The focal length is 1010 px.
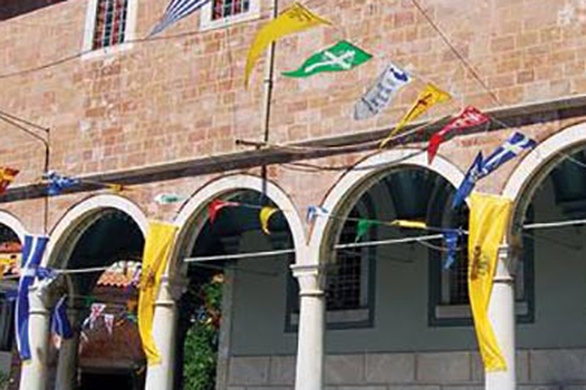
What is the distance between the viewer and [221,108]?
47.6 ft

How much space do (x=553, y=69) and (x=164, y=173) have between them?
6083 mm

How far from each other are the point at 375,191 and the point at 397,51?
336 centimetres

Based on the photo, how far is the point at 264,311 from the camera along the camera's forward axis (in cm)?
1724

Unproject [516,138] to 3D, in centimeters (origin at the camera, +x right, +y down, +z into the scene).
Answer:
(248, -62, 1109)

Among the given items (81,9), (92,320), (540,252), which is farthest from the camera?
(92,320)

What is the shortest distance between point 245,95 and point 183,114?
1205 millimetres

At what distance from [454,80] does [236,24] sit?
13.2 ft

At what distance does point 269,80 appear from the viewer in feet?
45.9

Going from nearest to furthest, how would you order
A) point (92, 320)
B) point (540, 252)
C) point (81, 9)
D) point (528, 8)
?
1. point (528, 8)
2. point (540, 252)
3. point (81, 9)
4. point (92, 320)

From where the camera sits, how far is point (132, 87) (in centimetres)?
1577

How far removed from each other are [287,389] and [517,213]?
6.64m

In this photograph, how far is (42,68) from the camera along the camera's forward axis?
57.2 feet

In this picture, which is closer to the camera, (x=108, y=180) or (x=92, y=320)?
(x=108, y=180)

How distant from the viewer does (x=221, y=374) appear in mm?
17534

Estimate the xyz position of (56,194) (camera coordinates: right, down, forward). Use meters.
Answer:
(-3.57, -0.04, 16.19)

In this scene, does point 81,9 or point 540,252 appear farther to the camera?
point 81,9

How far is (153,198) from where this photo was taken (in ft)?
49.0

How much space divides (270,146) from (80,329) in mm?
6970

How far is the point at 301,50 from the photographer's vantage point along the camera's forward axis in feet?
45.3

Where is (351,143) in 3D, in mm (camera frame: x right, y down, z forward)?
(732, -650, 12812)

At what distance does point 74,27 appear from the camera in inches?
675

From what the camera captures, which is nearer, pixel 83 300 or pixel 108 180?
pixel 108 180
